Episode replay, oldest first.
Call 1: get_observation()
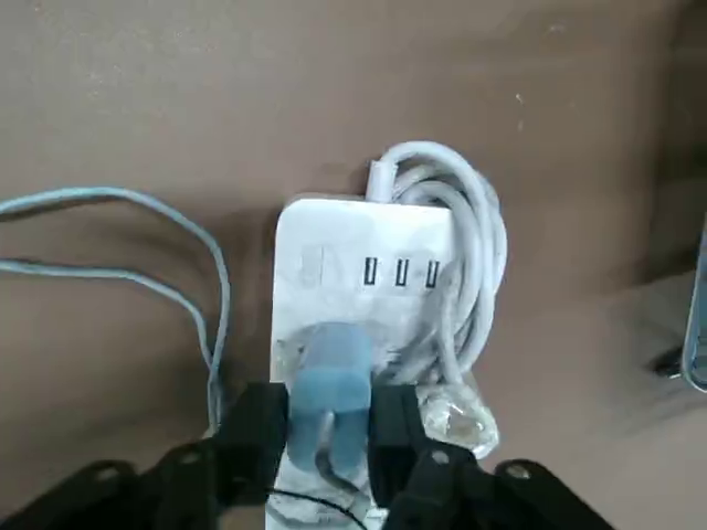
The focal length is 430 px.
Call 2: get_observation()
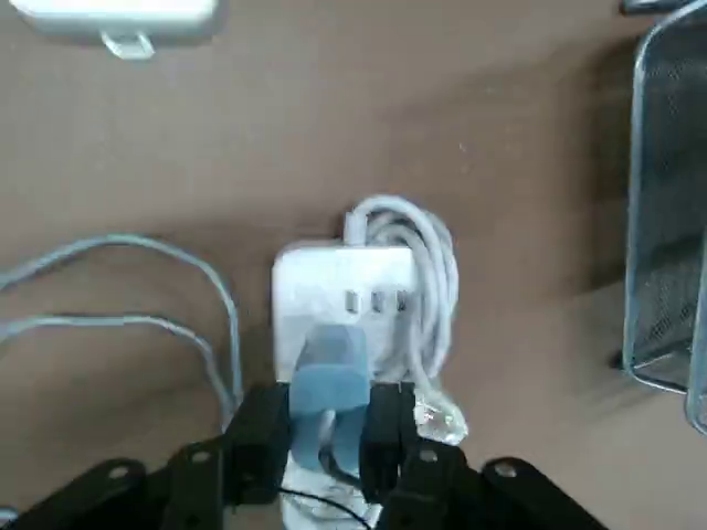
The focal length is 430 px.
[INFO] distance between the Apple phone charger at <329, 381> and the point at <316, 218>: 0.130 m
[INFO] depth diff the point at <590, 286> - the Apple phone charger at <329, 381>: 0.205 m
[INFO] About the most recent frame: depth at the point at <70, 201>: 0.200 m
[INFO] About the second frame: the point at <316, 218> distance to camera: 0.245 m
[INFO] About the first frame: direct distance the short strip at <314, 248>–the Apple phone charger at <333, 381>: 0.061 m
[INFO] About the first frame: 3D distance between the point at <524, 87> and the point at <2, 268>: 0.251 m
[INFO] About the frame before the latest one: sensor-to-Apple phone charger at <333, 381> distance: 0.133 m
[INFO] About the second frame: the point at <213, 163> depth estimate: 0.219 m
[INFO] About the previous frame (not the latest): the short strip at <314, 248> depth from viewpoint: 0.176 m
